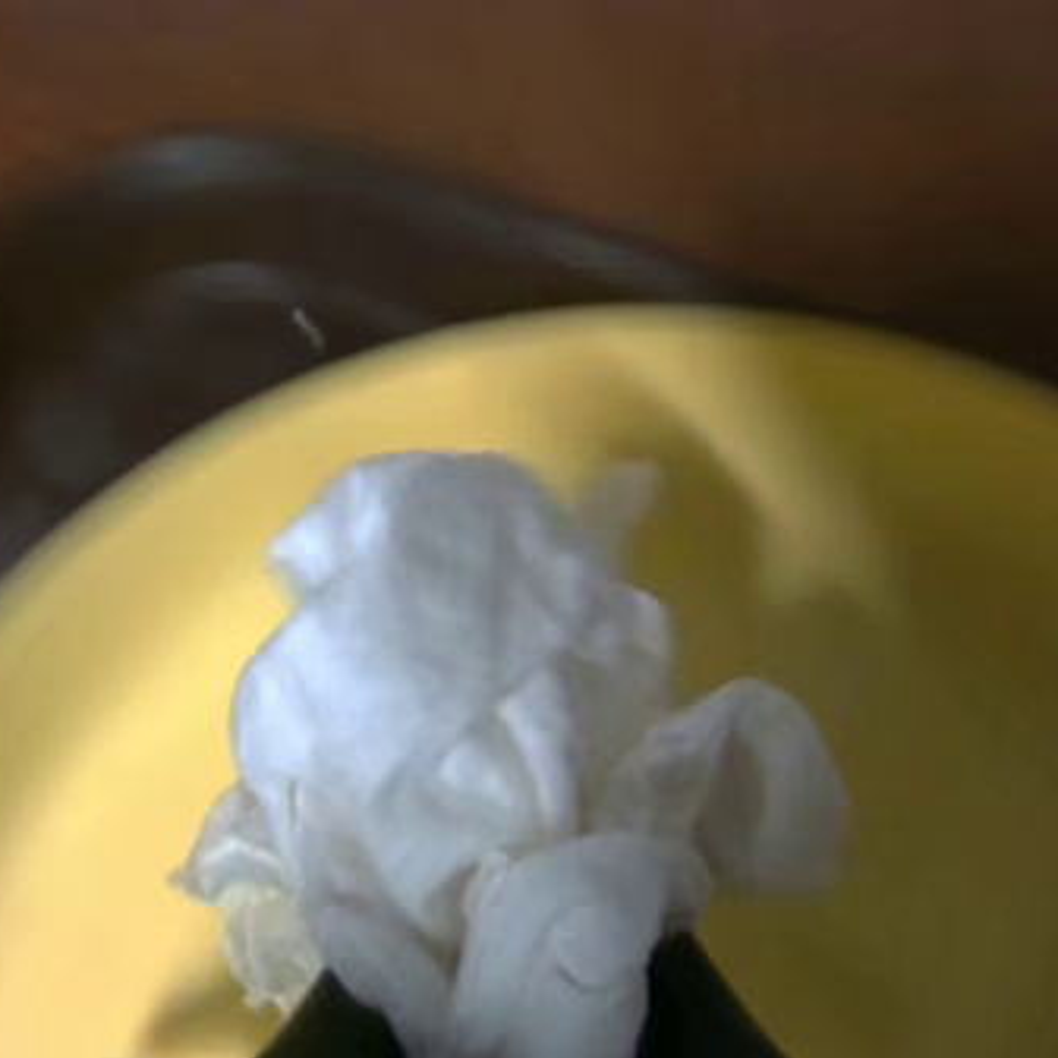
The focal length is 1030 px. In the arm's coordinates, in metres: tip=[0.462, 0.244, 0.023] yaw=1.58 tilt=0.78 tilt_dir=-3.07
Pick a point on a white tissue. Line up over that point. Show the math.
White tissue: pixel (489, 817)
Spot straight below the gripper: (495, 937)
Offset right in the picture ~ 0.000 m
Offset up in the picture ~ 0.008 m
Picture right, in the arm's axes = (cos(yaw), sin(yaw)) = (cos(1.58), sin(1.58)) = (-0.009, 1.000)
Picture up, in the arm's axes = (-sin(yaw), cos(yaw)) = (-1.000, -0.009)
Move = offset right * picture right + offset up * picture up = 0.000 * (-0.009, 1.000) + 0.008 * (-1.000, -0.009) = (-0.008, 0.000) m
Goal = tip + move = (0.462, 0.244) + (-0.008, 0.000) = (0.454, 0.244) m
Distance to move = sqrt((-0.008)**2 + 0.000**2) = 0.008 m
Lined up already (within 0.02 m)? 0.008 < 0.02, so yes
